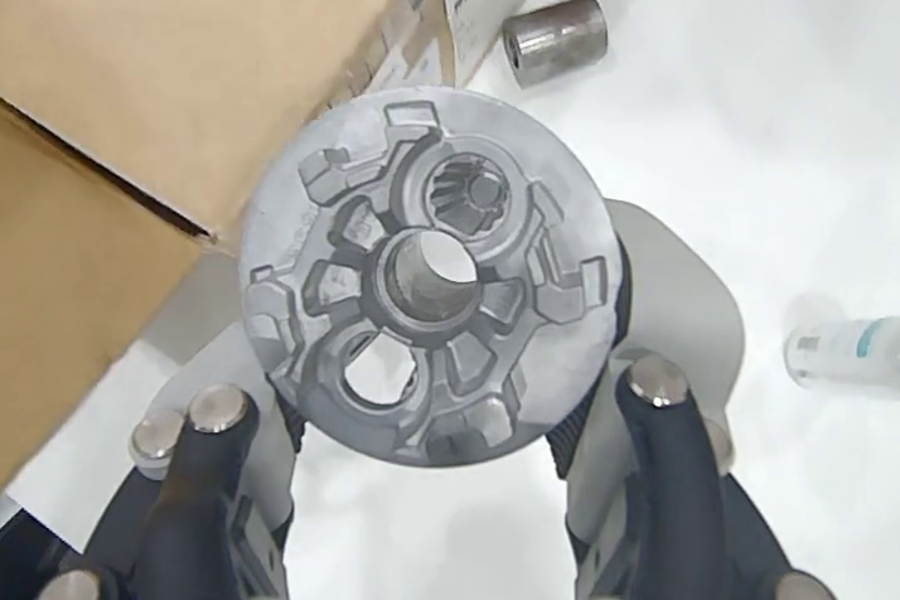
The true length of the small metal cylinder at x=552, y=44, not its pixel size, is 5.9 centimeters.
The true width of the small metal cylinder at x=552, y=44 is 3.8 centimeters.
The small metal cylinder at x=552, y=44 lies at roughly 33.4 centimeters from the camera.
